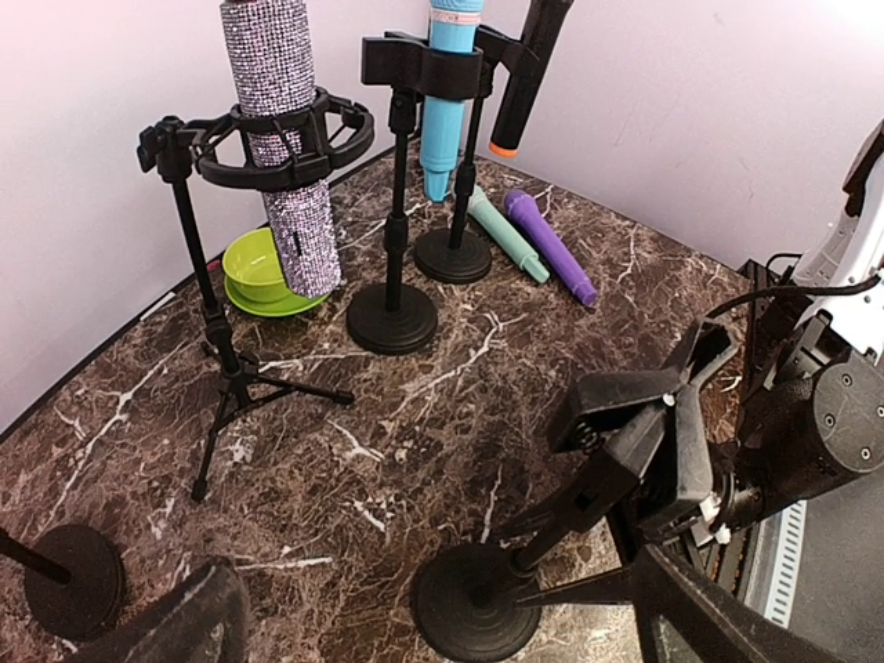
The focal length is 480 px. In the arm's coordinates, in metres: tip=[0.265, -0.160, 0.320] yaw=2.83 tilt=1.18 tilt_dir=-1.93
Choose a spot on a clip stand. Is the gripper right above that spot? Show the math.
Clip stand: at (75, 573)
Spot straight below the gripper: below the picture
Offset right in the picture ≈ -0.294 m
Offset up in the picture ≈ 0.029 m
Picture right, in the arm's axes = (cos(yaw), sin(yaw)) = (cos(2.83), sin(2.83)) = (-0.952, 0.307)
Picture up, in the arm's axes = (-sin(yaw), cos(yaw)) = (-0.307, -0.952)
Move = offset right * picture right + offset up * picture up = -0.294 * (-0.952, 0.307) + 0.029 * (-0.307, -0.952) = (0.271, -0.118) m
Target = tip + move = (0.265, -0.160) + (0.271, -0.118) = (0.536, -0.278) m
Distance to move = sqrt(0.271^2 + (-0.118)^2) = 0.296 m
Lined up (within 0.02 m)? 0.296 >= 0.02, so no
